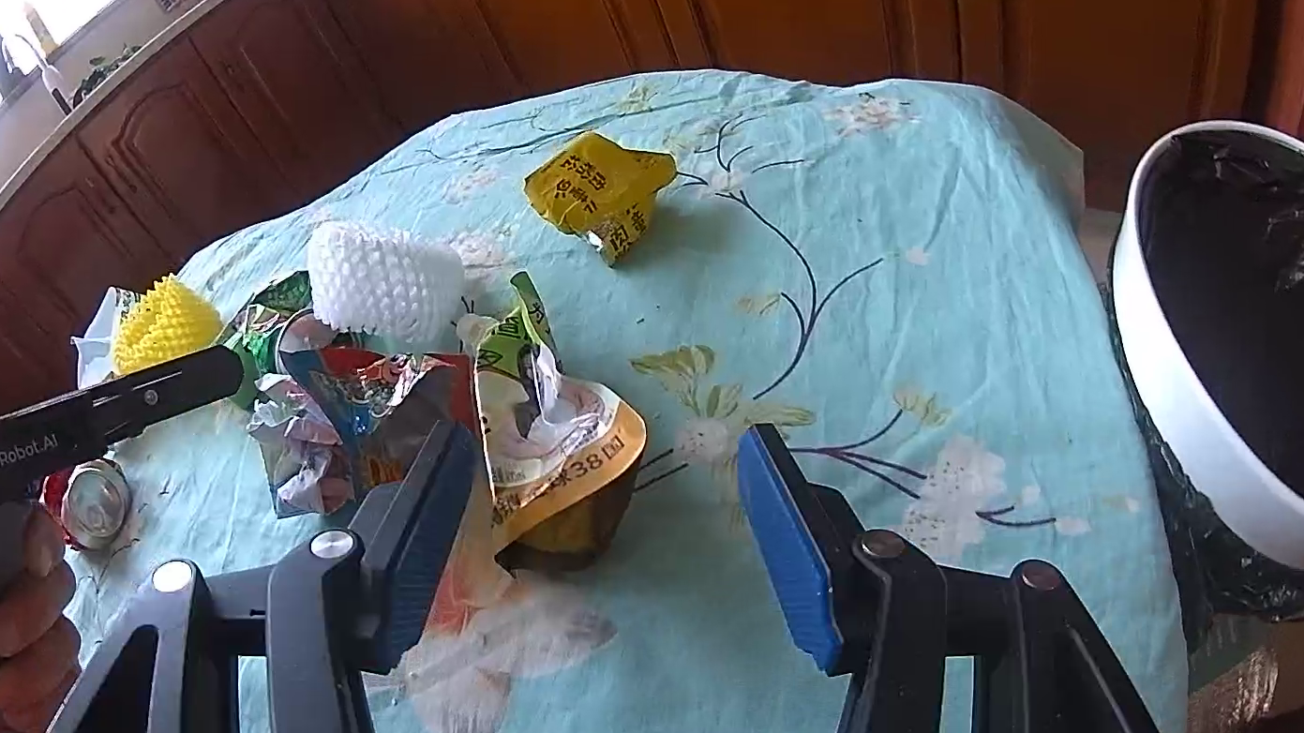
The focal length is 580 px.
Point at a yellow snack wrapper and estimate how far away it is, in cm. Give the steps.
Pixel: (599, 187)
Edge pixels: (558, 152), (650, 217)
Size in the image = √((650 - 558)² + (217 - 152)²) = 113 px
Actual size ≈ 5.5 cm
Distance = focal length × actual size / size in the image = 580 × 5.5 / 113 = 28.2 cm
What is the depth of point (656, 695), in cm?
13.7
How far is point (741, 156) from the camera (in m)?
0.302
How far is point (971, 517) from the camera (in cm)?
13.6
